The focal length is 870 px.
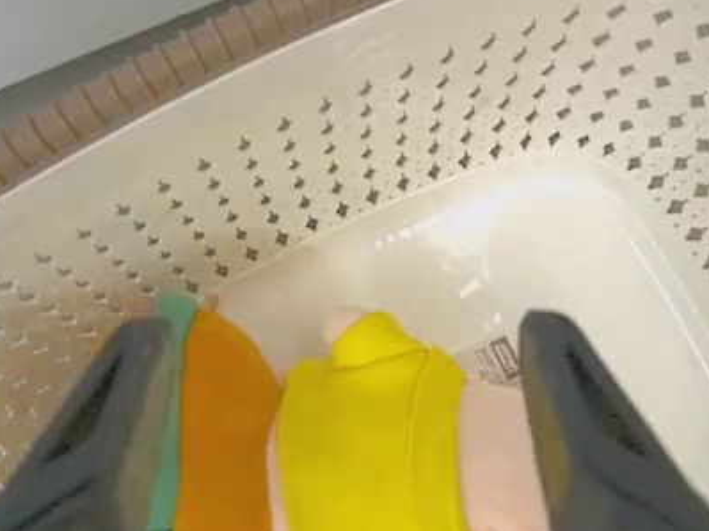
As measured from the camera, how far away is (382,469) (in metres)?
0.25

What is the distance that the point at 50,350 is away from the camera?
0.926 feet

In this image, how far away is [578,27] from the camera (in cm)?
25.5

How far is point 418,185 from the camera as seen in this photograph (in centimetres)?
32.8

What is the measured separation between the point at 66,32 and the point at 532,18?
0.17 meters

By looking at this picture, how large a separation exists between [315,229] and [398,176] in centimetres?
3.8

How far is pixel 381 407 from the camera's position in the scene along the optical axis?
0.26m

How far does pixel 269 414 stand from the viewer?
10.58 inches

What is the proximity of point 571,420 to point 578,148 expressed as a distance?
0.26 m

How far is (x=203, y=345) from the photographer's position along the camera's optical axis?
0.26m

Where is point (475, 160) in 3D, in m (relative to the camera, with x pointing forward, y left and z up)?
(0.326, -0.043, 0.039)

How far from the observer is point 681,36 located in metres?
0.26

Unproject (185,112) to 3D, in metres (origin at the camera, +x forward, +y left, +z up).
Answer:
(0.215, 0.043, 0.037)

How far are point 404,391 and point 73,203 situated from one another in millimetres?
111

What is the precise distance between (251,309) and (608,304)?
0.14 m

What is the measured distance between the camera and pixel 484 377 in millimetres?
331

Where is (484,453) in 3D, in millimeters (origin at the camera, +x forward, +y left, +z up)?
(260, -38, -57)

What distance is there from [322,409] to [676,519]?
197mm
